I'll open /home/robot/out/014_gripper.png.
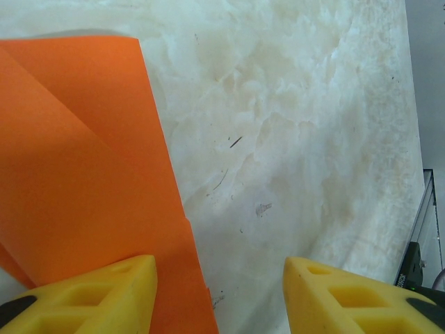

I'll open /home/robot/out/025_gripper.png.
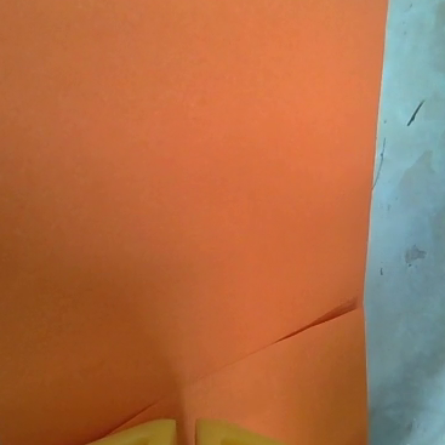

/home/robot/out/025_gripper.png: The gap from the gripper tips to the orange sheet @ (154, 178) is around 5 centimeters.
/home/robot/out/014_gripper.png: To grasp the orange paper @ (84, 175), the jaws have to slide left.
